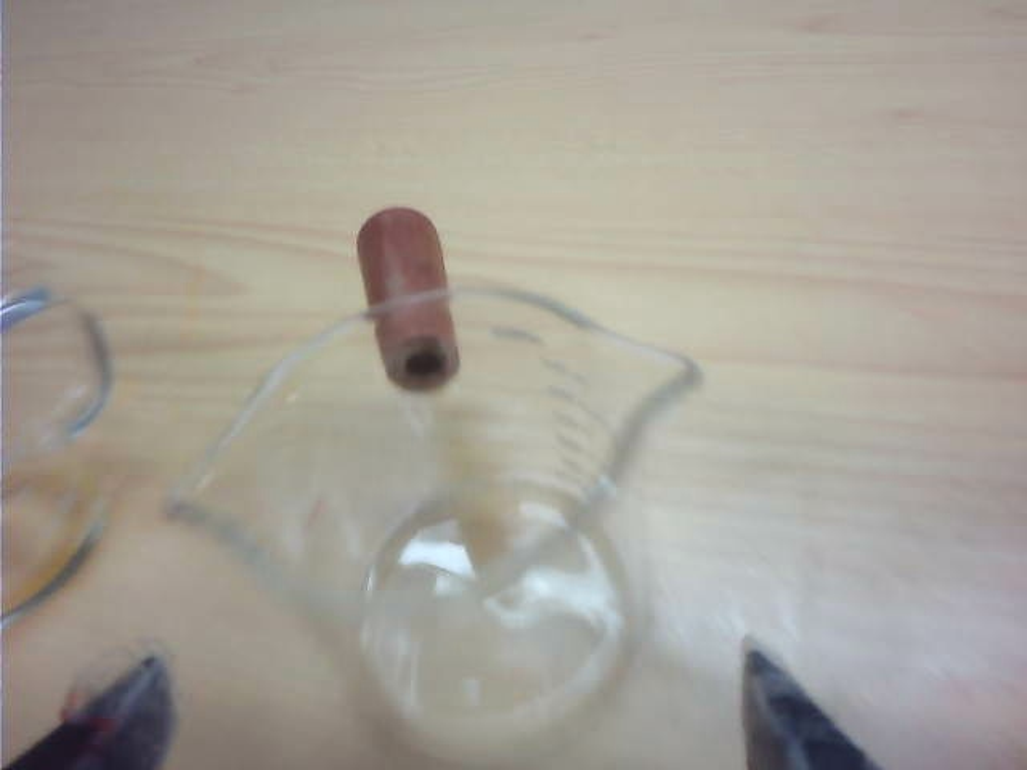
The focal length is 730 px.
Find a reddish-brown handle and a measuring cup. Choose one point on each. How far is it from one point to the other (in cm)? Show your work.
Reddish-brown handle: at (397, 241), depth: about 15.1 cm
Measuring cup: at (458, 520), depth: about 15.5 cm
Offset in the image plane: about 6.0 cm
Depth offset = 15.5 - 15.1 = 0.4 cm
Total distance = sqrt(offset in the image plane^2 + depth offset^2) = sqrt(6.0^2 + 0.4^2) = 6.0 cm
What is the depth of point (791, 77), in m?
0.27
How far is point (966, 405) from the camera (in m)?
0.15
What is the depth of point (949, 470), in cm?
14.5
